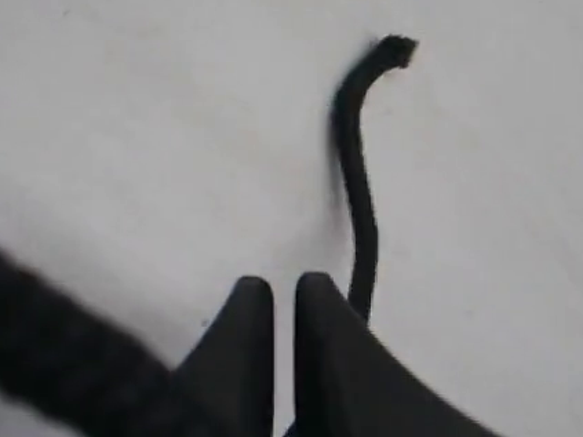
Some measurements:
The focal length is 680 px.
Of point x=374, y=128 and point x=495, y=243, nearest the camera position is point x=374, y=128.
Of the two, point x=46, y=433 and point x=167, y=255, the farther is point x=167, y=255.
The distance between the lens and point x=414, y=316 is 24.4 cm.
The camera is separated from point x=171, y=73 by 17.5 cm.
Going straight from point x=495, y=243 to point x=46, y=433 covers 20.1 cm.
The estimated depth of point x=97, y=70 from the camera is 15.9 cm.
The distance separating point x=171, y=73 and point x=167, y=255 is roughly 4.8 cm.
